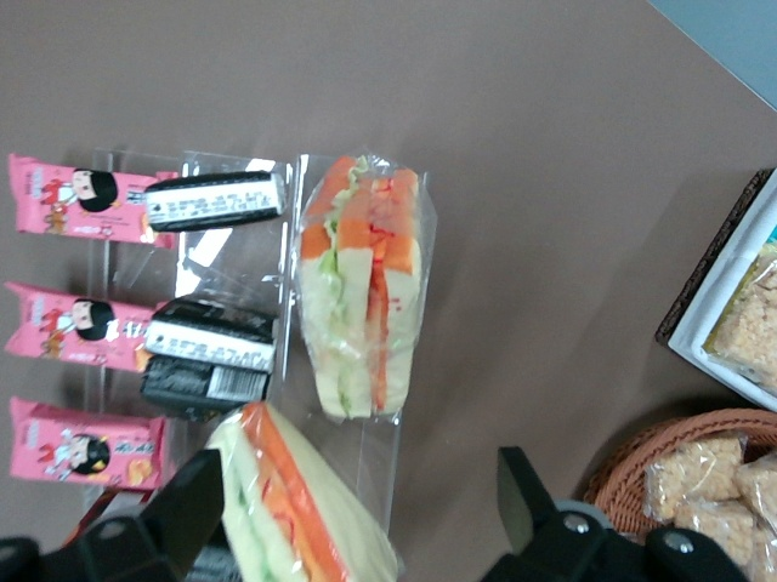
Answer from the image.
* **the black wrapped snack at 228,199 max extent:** 78 millimeters
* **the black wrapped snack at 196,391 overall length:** 66 millimeters
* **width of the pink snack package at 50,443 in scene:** 52 millimeters
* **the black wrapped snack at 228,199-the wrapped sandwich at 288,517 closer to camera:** the wrapped sandwich
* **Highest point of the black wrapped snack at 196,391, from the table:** 143 millimeters
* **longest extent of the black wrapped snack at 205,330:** 71 millimeters
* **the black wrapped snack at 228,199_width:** 31 millimeters
